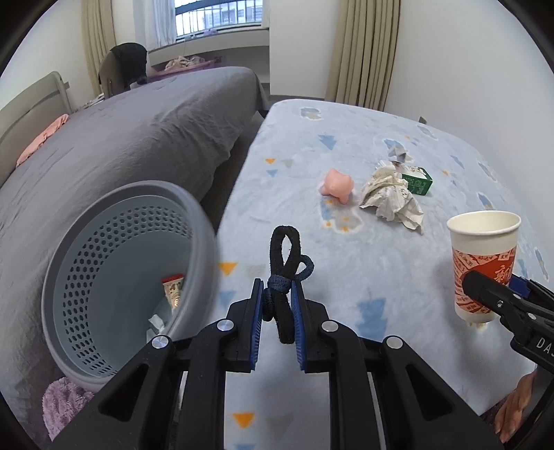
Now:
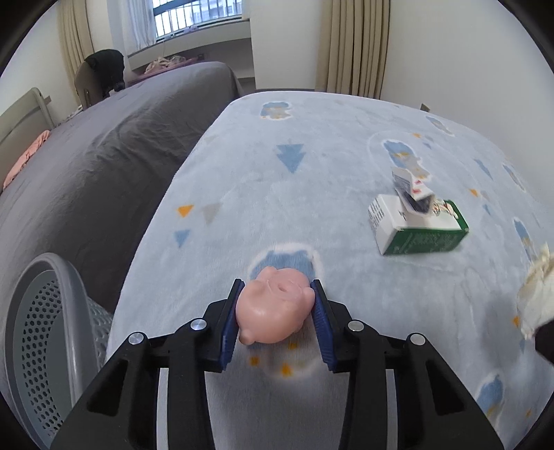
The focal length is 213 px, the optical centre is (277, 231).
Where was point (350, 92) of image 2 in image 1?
[356, 103]
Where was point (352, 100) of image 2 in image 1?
[361, 110]
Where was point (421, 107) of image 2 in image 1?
[419, 119]
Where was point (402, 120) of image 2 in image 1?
[398, 127]
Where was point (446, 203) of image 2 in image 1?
[419, 168]
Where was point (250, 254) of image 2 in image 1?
[317, 182]
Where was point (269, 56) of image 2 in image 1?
[284, 65]
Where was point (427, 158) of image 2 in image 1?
[413, 150]
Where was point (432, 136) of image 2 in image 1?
[419, 138]
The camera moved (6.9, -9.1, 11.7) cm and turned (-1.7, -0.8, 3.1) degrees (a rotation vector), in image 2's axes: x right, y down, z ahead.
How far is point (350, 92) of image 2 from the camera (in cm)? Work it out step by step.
Match in image 1: (356, 103)
Lens distortion: too large to triangulate
Depth ≈ 135.0 cm
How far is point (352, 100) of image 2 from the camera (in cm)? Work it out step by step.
Match in image 1: (361, 110)
Lens distortion: too large to triangulate
Depth ≈ 34.3 cm
